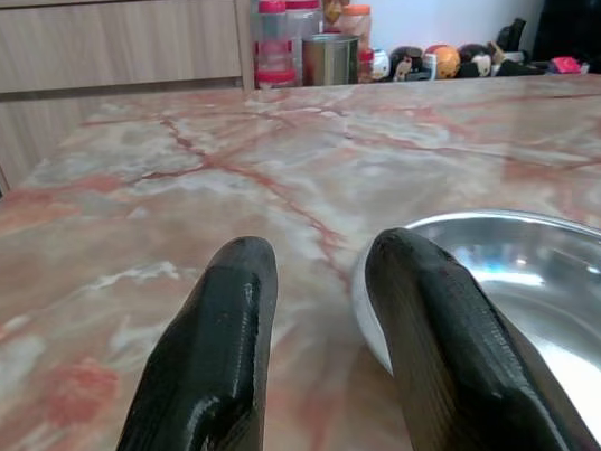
How far from the camera would you say the point at 247,275 is? In centimeters, please. Roughly is fine.
Approximately 8 cm.

Which is more close to camera, the point at 62,36 or the point at 174,271?
The point at 174,271.

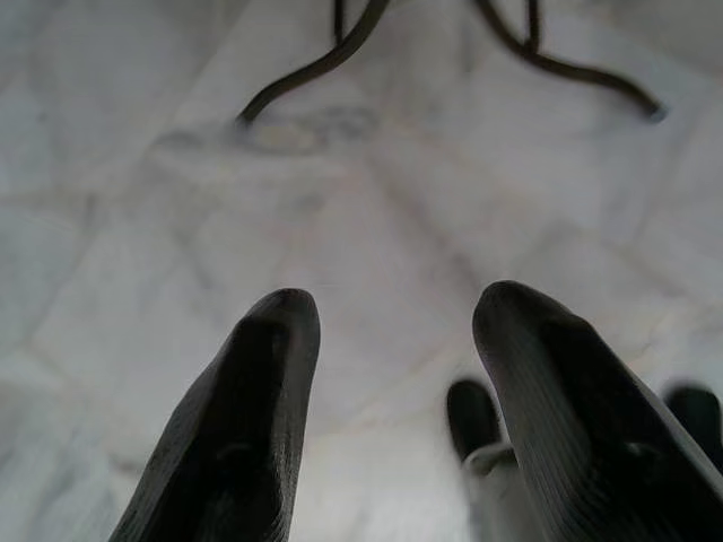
How far from the camera would you say the point at 79,451 is? In centimeters, please. Roughly is fine.
Approximately 77 cm.

Which is more close to camera, the point at 17,355 or the point at 653,377?
The point at 653,377.

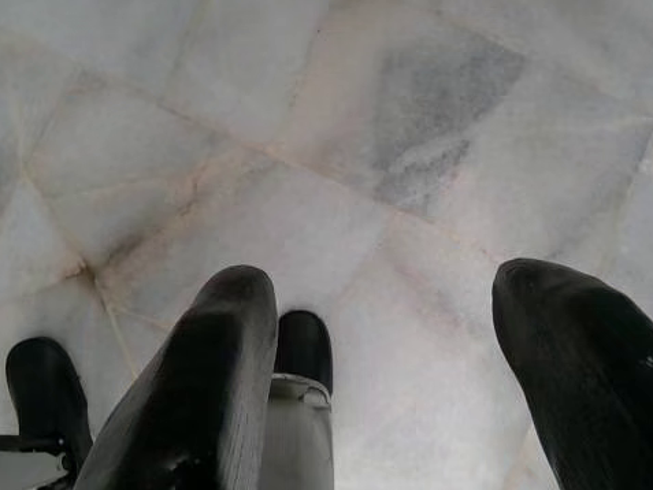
How far from the camera would you say the point at 338,326 is? In centimeters, please. Roughly is fine.
Approximately 65 cm.

